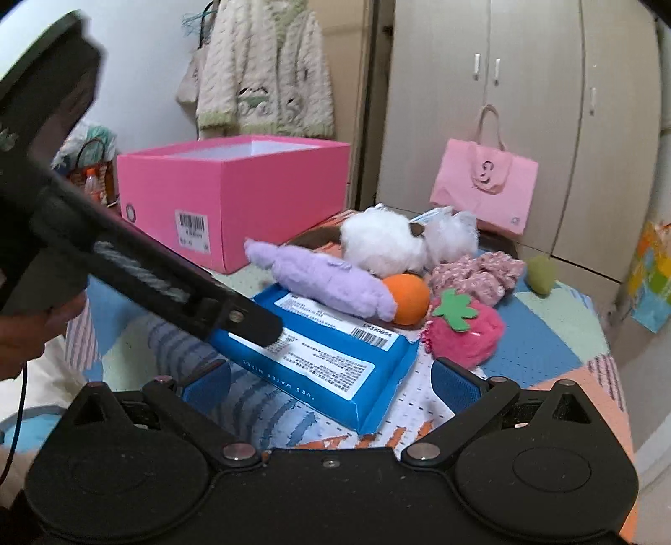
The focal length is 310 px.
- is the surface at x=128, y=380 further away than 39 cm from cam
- No
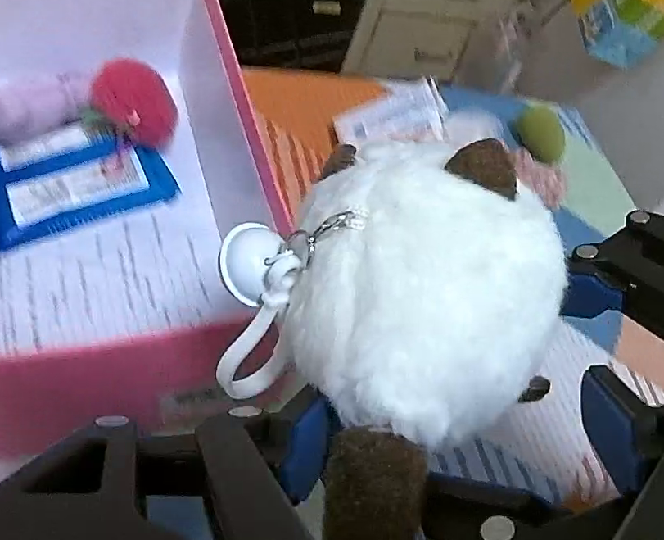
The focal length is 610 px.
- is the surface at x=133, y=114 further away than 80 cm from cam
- No
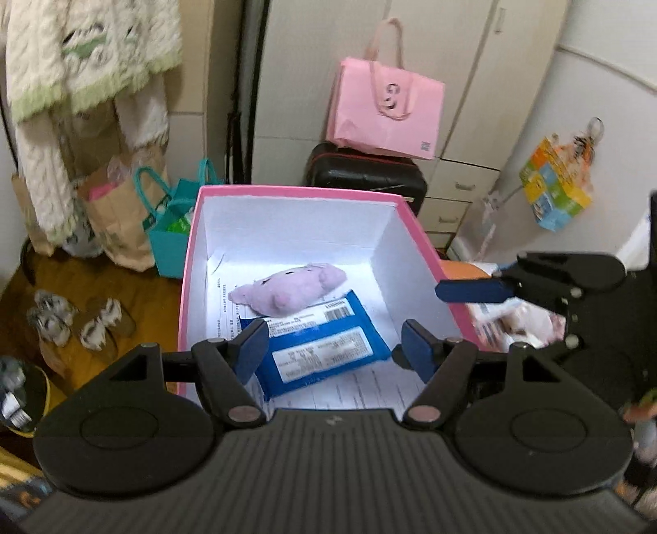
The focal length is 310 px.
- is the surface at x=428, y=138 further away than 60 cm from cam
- Yes
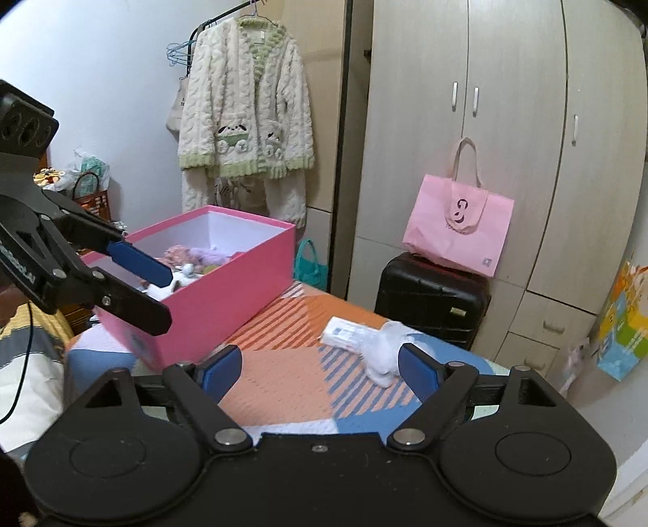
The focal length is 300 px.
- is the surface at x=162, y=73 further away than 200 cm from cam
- No
